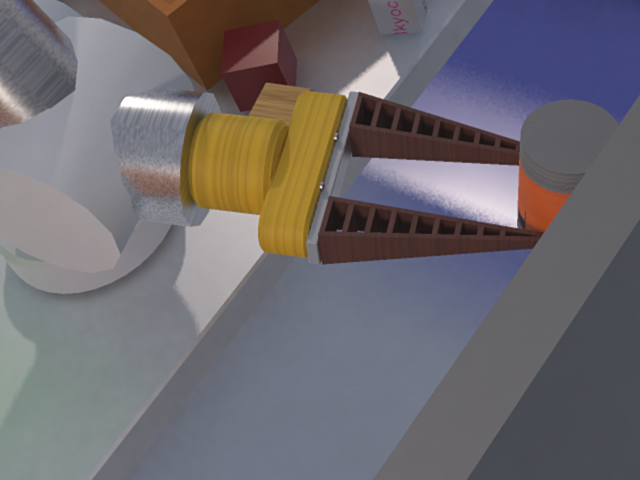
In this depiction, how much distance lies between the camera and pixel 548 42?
1786mm

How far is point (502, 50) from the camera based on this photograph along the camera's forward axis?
1.802m

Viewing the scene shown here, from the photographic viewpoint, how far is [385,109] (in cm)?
72.6

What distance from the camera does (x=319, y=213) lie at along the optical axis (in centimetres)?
68.3

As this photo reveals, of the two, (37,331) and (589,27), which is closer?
(37,331)

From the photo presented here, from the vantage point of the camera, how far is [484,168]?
5.561ft

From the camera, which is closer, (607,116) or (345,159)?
(607,116)

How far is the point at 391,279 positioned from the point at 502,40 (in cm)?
39.4

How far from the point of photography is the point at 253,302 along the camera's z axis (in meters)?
0.851

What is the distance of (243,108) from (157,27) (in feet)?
0.277

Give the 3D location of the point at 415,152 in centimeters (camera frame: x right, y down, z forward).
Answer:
(5.1, -4.7, 71.7)

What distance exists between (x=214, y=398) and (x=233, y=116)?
940 mm

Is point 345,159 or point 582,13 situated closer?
point 345,159

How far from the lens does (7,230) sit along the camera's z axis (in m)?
0.739

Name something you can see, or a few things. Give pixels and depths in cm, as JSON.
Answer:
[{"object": "block", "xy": [256, 61], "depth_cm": 88.7}]

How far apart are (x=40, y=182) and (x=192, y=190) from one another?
0.080m

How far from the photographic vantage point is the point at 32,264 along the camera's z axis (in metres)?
0.849

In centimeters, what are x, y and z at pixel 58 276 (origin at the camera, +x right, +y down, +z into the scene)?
(-16.5, 2.3, 85.0)
